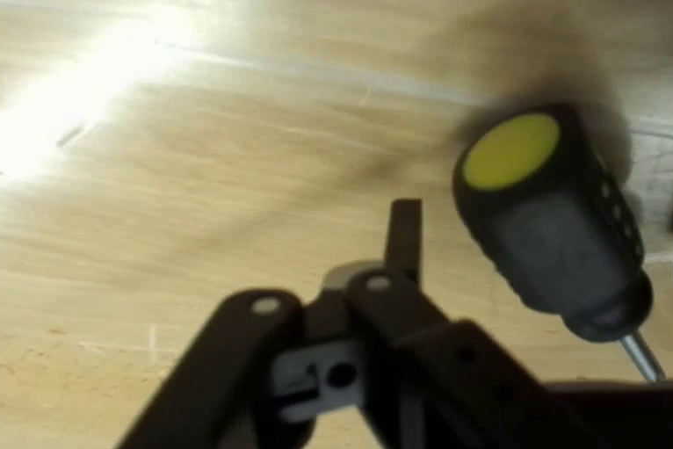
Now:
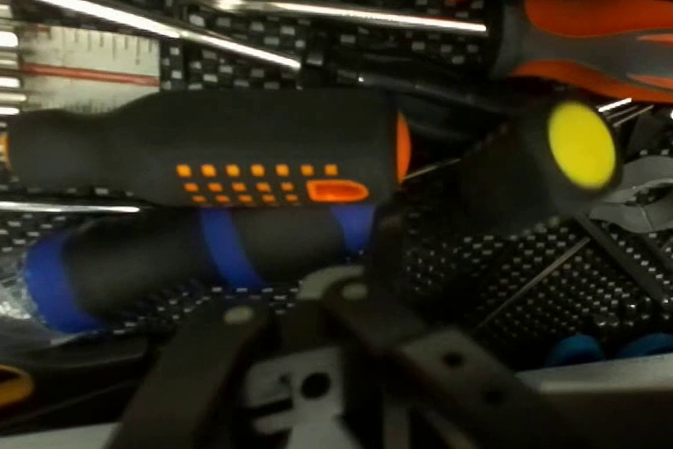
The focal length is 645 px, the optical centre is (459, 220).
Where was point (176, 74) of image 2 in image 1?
out of view
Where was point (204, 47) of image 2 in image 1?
out of view
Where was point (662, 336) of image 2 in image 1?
out of view
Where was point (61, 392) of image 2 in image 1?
out of view
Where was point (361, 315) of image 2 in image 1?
on the gripper
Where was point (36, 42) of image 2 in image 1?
out of view
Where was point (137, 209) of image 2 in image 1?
out of view
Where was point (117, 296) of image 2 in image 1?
out of view
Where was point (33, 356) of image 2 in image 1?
out of view
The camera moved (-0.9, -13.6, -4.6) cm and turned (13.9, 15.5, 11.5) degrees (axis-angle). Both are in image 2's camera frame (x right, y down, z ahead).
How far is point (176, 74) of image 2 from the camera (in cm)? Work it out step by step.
In image 1: out of view, so can't triangulate
Depth: about 19.4 cm
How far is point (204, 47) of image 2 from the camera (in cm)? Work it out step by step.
In image 1: out of view, so can't triangulate
Depth: about 18.9 cm
